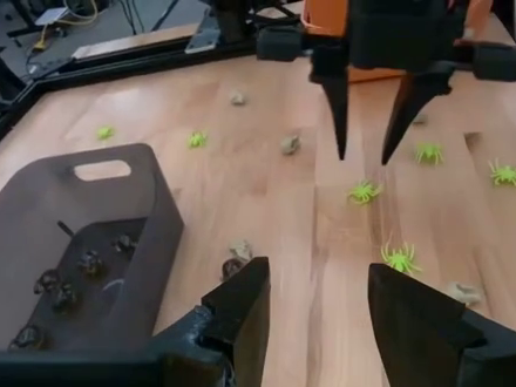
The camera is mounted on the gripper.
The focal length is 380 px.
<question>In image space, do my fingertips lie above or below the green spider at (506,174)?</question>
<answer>below</answer>
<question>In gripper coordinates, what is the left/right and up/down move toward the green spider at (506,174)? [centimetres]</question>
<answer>right 17.7 cm and down 2.0 cm</answer>
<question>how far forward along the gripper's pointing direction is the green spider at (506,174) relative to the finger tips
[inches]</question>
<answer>8.3 in</answer>
